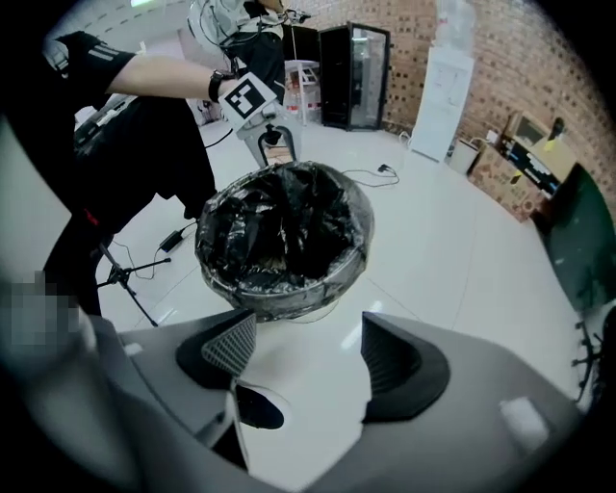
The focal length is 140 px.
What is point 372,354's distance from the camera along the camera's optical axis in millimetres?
68

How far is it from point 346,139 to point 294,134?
1.14 m

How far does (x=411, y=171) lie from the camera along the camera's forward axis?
75.8cm

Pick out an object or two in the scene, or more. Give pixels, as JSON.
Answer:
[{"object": "bag", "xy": [284, 237]}]

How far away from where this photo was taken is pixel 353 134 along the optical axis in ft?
3.89

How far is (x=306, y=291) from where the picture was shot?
0.415 ft

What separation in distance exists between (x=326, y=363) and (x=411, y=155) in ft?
4.53

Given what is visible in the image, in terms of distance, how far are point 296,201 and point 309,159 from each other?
79.9 centimetres

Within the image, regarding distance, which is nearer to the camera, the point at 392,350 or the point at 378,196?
the point at 392,350

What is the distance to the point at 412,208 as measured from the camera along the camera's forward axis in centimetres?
58.1

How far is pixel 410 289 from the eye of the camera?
0.39m

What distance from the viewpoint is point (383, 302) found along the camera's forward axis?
0.38m

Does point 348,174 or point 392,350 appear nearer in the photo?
point 392,350

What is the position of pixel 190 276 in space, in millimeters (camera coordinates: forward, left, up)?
(469, 468, -136)

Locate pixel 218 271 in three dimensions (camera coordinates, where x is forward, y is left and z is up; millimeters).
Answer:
(154, 107, -34)

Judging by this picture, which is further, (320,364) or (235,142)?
(235,142)

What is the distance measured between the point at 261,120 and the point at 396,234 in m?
0.55

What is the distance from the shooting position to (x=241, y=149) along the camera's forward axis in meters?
1.20
